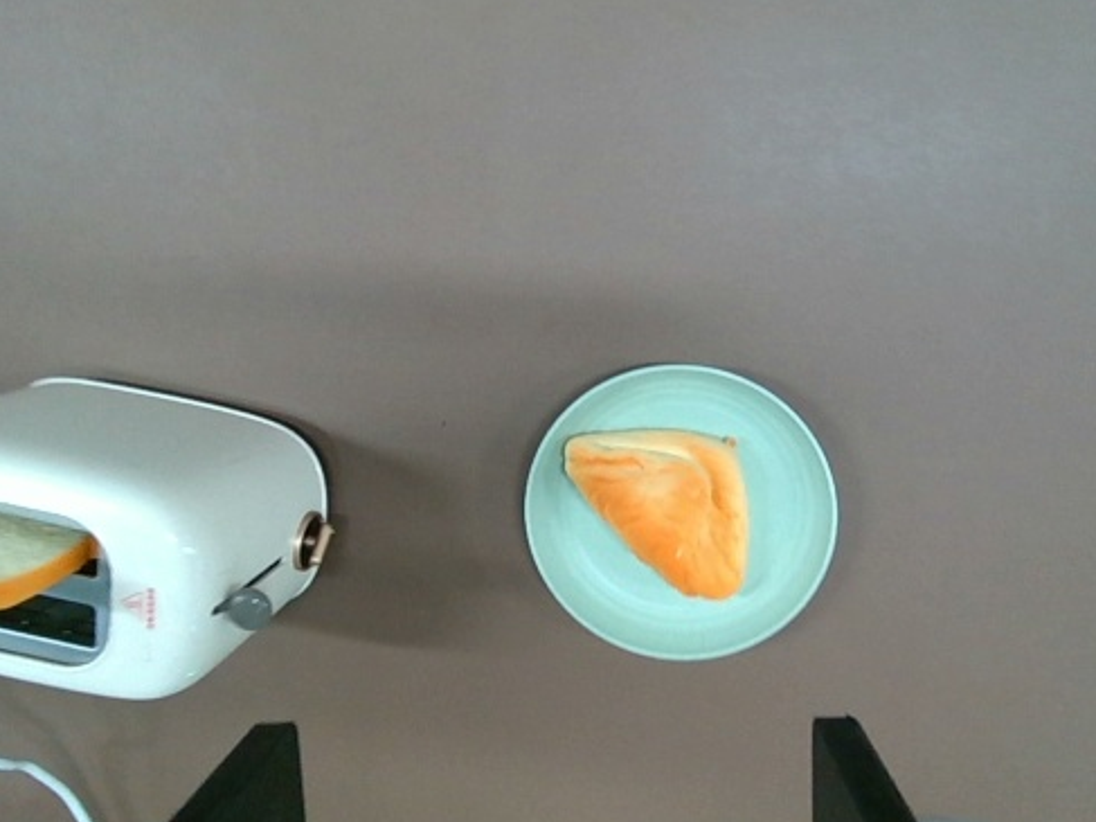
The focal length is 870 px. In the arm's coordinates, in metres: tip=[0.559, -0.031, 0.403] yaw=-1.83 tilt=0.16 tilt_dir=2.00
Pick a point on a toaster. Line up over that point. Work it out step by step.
Toaster: at (160, 492)
Going straight down, the gripper lands at: (686, 350)
Offset right in the picture ≈ -0.272 m
Offset up in the picture ≈ -0.052 m
Picture right, in the arm's axes = (cos(yaw), sin(yaw)) = (cos(-1.83), sin(-1.83)) = (-0.256, -0.967)
Picture up, in the arm's axes = (-sin(yaw), cos(yaw)) = (0.967, -0.256)
Move = offset right × picture right + offset up × picture up = -0.272 × (-0.256, -0.967) + (-0.052) × (0.967, -0.256) = (0.019, 0.276) m
Target = tip + move = (0.559, -0.031) + (0.019, 0.276) = (0.578, 0.245) m
Length of the move = √(0.019² + 0.276²) = 0.277 m
Lined up before the move (within 0.02 m)? 0.277 ≥ 0.02, so no
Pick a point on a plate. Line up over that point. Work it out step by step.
Plate: at (793, 523)
Going straight down, the gripper lands at: (686, 350)
Offset right in the picture ≈ 0.069 m
Offset up in the picture ≈ -0.113 m
Picture right, in the arm's axes = (cos(yaw), sin(yaw)) = (cos(-1.83), sin(-1.83)) = (-0.256, -0.967)
Picture up, in the arm's axes = (-sin(yaw), cos(yaw)) = (0.967, -0.256)
Move = offset right × picture right + offset up × picture up = 0.069 × (-0.256, -0.967) + (-0.113) × (0.967, -0.256) = (-0.127, -0.038) m
Target = tip + move = (0.559, -0.031) + (-0.127, -0.038) = (0.432, -0.069) m
Length of the move = √((-0.127)² + (-0.038)²) = 0.133 m
Lined up before the move (within 0.02 m)? 0.133 ≥ 0.02, so no
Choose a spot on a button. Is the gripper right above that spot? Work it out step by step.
Button: at (248, 606)
Going straight down, the gripper lands at: (686, 350)
Offset right in the picture ≈ -0.230 m
Offset up in the picture ≈ -0.117 m
Picture right, in the arm's axes = (cos(yaw), sin(yaw)) = (cos(-1.83), sin(-1.83)) = (-0.256, -0.967)
Picture up, in the arm's axes = (-sin(yaw), cos(yaw)) = (0.967, -0.256)
Move = offset right × picture right + offset up × picture up = -0.230 × (-0.256, -0.967) + (-0.117) × (0.967, -0.256) = (-0.054, 0.252) m
Target = tip + move = (0.559, -0.031) + (-0.054, 0.252) = (0.505, 0.221) m
Length of the move = √((-0.054)² + 0.252²) = 0.258 m
Lined up (within 0.02 m)? 0.258 ≥ 0.02, so no
